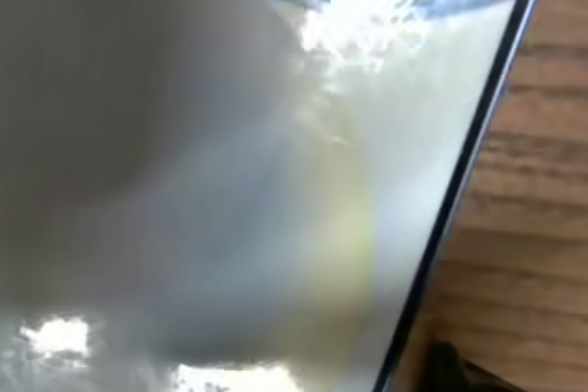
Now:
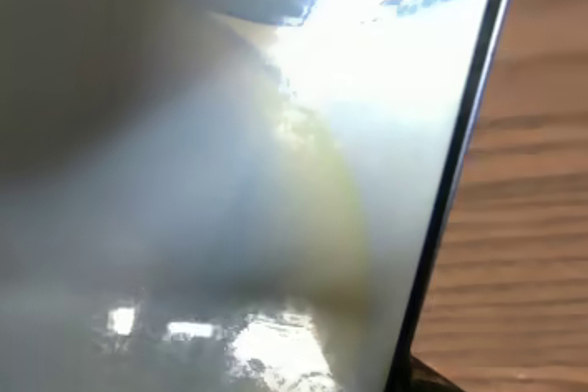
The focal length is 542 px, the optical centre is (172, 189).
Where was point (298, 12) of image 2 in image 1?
moved
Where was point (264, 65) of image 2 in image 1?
moved
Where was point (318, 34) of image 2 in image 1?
moved
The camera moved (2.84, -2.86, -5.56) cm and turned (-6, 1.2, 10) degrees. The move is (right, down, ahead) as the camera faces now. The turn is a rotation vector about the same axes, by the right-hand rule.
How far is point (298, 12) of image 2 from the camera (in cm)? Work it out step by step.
Match in image 1: it moved, so can't triangulate
Depth by eye: about 6.0 cm
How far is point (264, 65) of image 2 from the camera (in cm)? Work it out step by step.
Match in image 1: it moved, so can't triangulate
Depth by eye: about 6.2 cm
